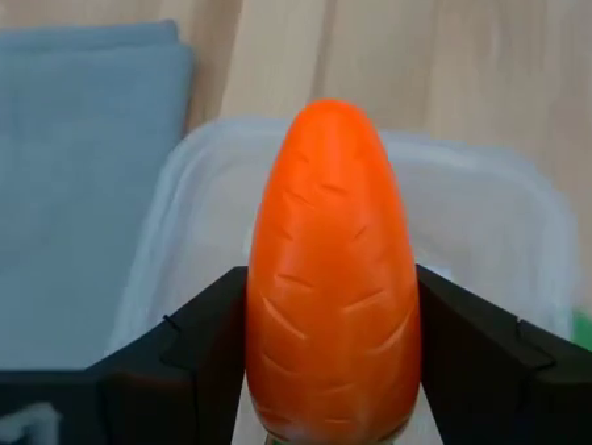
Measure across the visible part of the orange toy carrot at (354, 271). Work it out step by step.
Real size ≈ 3.0 cm
Opposite edges: (249, 271), (415, 271)
Size in pixels = 415 − 249 = 166 px
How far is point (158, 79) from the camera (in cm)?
18.7
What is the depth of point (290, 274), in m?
0.072
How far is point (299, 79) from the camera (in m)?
0.187
